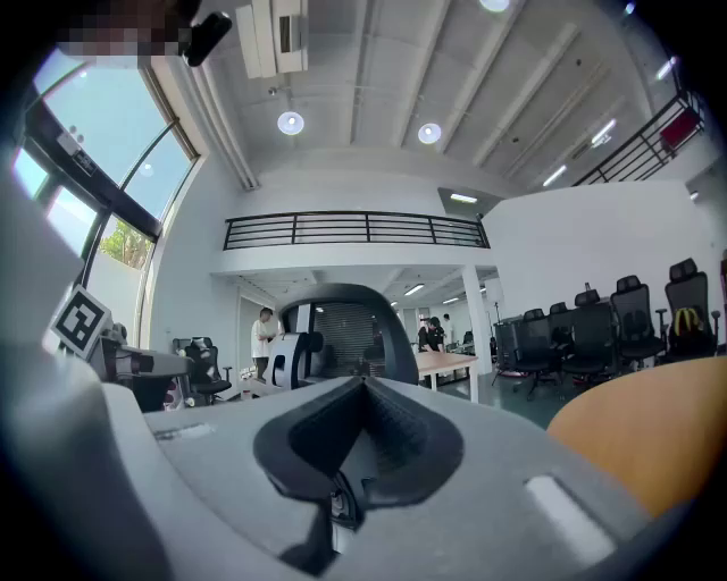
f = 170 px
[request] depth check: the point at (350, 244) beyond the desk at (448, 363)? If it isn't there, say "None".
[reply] yes
